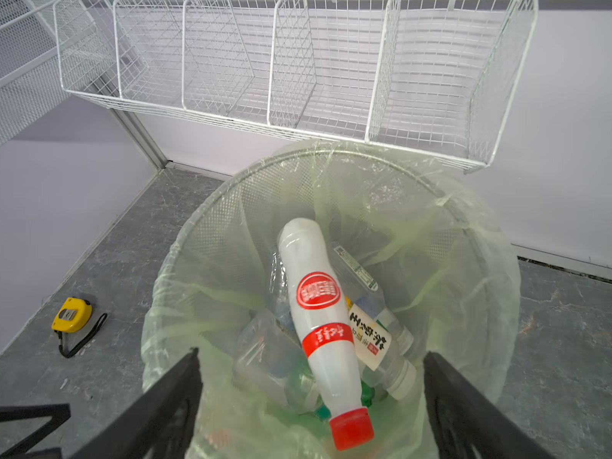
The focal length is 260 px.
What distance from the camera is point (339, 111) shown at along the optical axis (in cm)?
42.0

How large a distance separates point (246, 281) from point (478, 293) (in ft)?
0.738

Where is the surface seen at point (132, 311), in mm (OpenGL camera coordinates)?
(-344, -152, -519)

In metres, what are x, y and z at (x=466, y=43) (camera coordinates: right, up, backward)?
(0.187, 0.201, -0.291)

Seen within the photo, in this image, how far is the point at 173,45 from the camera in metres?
0.443

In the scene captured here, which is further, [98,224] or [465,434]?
[98,224]

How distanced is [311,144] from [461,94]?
0.224 meters

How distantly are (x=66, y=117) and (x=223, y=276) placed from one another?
1.897ft

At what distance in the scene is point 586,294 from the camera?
43.1cm

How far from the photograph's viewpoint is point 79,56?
0.421 metres

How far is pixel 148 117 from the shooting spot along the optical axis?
637 millimetres

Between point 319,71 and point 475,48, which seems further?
point 319,71

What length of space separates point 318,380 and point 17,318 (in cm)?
70.4

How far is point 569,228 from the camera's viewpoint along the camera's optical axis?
442 millimetres

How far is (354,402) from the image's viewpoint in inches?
7.61

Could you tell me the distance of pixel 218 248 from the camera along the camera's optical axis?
10.48 inches

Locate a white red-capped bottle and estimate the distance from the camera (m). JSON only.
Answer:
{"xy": [321, 318], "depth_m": 0.212}

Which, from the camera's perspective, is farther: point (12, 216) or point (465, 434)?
point (12, 216)
